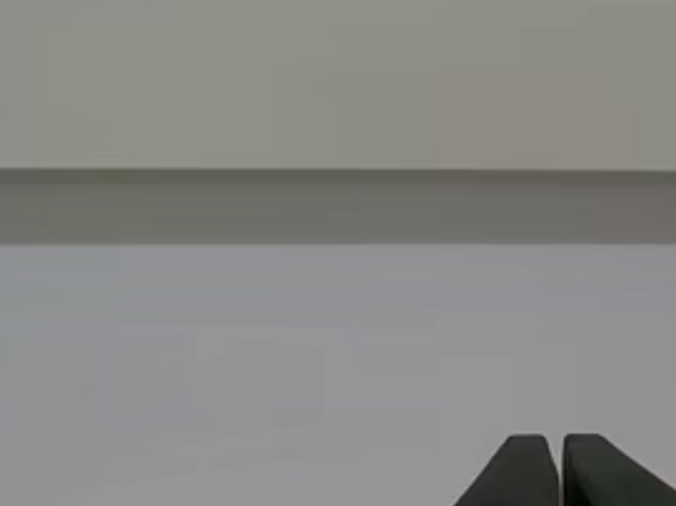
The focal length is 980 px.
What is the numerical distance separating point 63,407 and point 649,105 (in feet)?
1.168

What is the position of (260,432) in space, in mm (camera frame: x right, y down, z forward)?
(-44, 105, 571)

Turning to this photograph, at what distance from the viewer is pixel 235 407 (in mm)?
566

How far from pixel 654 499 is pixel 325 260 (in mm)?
460

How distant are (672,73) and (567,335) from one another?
0.165m

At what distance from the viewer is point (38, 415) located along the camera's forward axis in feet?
1.862

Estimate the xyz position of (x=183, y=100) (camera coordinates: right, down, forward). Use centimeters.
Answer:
(-7.1, -6.9, 47.2)

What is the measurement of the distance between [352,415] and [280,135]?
17.9cm

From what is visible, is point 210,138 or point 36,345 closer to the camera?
point 210,138

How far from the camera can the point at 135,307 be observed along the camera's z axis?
549 millimetres

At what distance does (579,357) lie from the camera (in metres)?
0.558

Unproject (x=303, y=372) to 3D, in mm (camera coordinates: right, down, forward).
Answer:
(-20, 69, 561)

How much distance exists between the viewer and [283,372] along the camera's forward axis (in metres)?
0.561

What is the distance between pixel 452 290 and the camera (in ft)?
1.791

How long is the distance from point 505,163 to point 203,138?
5.68 inches

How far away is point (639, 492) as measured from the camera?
85mm

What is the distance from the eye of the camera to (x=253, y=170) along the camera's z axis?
481mm

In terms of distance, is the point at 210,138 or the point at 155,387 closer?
the point at 210,138

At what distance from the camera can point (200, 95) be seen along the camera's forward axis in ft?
1.544

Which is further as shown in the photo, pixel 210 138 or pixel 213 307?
pixel 213 307

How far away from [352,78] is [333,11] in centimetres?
3.1
